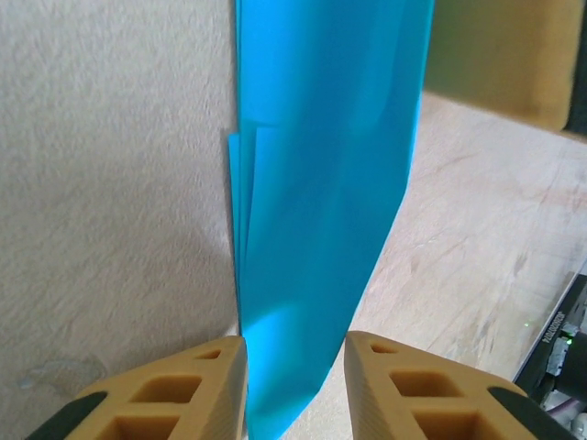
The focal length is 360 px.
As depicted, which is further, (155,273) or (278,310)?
(278,310)

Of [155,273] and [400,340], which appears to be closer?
[155,273]

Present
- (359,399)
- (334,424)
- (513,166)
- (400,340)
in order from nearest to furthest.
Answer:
(359,399), (334,424), (400,340), (513,166)

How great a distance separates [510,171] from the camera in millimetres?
204

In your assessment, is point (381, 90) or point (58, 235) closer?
point (58, 235)

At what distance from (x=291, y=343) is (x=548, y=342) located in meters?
0.352

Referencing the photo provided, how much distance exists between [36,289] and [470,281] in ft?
0.662

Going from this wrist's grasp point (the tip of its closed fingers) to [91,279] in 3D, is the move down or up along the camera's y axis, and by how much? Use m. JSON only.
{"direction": "up", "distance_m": 0.022}

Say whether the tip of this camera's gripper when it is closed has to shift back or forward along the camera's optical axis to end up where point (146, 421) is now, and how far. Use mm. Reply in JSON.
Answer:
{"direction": "back", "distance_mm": 35}

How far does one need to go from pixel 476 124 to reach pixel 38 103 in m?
0.169

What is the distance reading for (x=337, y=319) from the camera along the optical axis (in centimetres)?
10.8

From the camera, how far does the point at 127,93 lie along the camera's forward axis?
0.228 ft

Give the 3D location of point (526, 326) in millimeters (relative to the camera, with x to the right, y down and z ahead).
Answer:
(202, 93, 302)

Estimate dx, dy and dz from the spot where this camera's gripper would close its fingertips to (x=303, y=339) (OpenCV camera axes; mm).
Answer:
(3, 3, 16)

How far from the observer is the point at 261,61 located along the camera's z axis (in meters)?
0.084

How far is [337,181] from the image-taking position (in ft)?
0.326

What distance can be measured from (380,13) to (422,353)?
0.078 metres

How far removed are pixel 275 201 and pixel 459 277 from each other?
5.39 inches

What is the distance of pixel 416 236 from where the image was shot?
0.151 metres

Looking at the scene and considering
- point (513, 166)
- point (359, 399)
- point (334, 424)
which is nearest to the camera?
point (359, 399)

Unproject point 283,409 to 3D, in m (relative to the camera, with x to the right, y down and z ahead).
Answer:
(-0.002, 0.061, 0.114)

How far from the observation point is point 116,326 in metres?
0.077

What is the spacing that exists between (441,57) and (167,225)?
0.069 m

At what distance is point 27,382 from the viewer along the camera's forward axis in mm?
69

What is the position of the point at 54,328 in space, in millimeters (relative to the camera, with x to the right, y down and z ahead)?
(-46, 22, 70)

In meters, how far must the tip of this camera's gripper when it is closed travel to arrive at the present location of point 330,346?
0.021

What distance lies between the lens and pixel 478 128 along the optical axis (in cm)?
16.8
